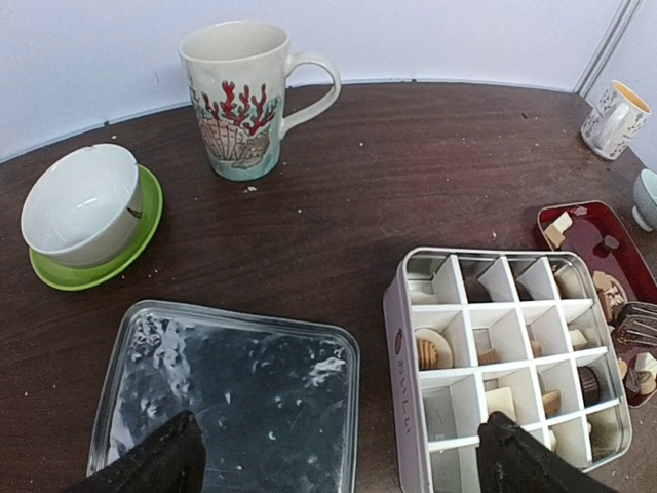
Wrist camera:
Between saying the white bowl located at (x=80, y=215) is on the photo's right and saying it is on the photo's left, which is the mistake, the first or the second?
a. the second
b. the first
b

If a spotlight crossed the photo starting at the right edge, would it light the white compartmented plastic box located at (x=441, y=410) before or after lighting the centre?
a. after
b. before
b

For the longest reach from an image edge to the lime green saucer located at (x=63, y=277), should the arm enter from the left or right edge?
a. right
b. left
a

